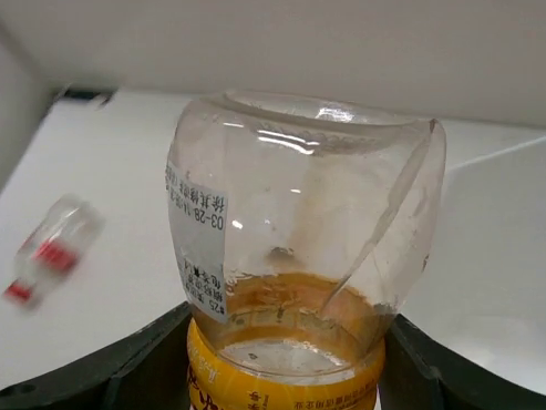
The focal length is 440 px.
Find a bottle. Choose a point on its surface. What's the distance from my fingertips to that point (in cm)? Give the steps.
Where the fingertips would meet: pixel (287, 315), depth ≈ 14.9 cm
Bottle: pixel (55, 246), depth ≈ 62.6 cm
Ahead = object depth - fingertip depth = 62.6 - 14.9 = 47.7 cm
Right of the fingertips ≈ -35.7 cm
Down from the fingertips ≈ -4.6 cm
Total distance = sqrt(ahead^2 + right^2 + down^2) = sqrt(47.7^2 + (-35.7)^2 + (-4.6)^2) = 59.8 cm
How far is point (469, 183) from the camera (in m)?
0.28
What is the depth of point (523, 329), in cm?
49.2
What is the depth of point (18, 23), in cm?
70.5
